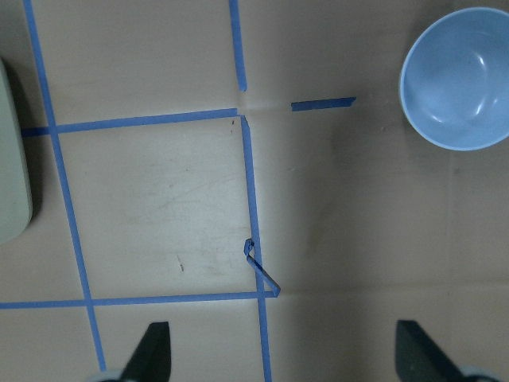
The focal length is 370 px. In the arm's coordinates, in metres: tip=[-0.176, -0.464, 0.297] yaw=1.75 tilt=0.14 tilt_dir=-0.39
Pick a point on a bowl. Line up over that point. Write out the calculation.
Bowl: pixel (455, 72)
Spot straight below the gripper: (285, 184)
Error right in the image ≈ 0.185 m
Error up in the image ≈ 0.128 m
Image right, in the arm's axes = (cos(yaw), sin(yaw)) = (cos(1.75), sin(1.75)) = (-0.178, 0.984)
Image up, in the arm's axes = (-sin(yaw), cos(yaw)) = (-0.984, -0.178)
Move = error right * image right + error up * image up = 0.185 * (-0.178, 0.984) + 0.128 * (-0.984, -0.178) = (-0.159, 0.159) m
Target = tip + move = (-0.176, -0.464) + (-0.159, 0.159) = (-0.335, -0.305) m
Distance to move = sqrt((-0.159)^2 + 0.159^2) = 0.225 m
Lined up already (within 0.02 m)? 0.225 >= 0.02, so no
